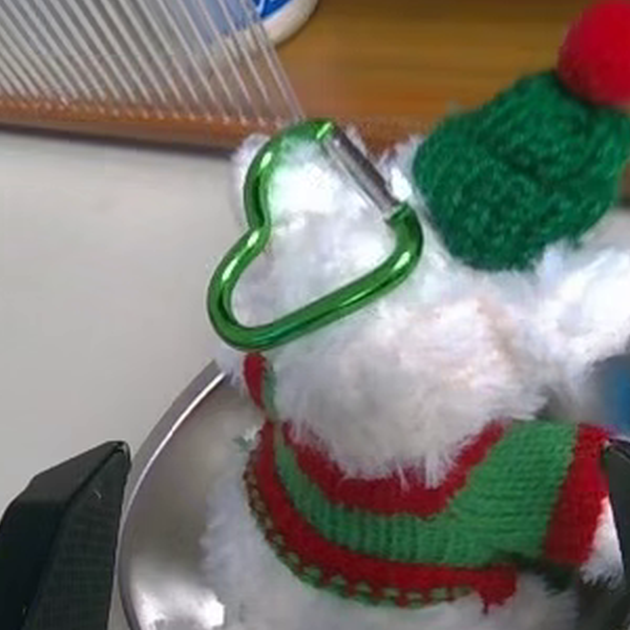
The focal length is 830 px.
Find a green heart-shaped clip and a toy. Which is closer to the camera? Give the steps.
Green heart-shaped clip: at (345, 299), depth ~ 13.5 cm
Toy: at (406, 523), depth ~ 15.7 cm
Comparison: 13.5 < 15.7
Closer: green heart-shaped clip
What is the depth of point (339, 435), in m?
0.15
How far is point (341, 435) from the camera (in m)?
0.15
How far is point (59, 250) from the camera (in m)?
0.32
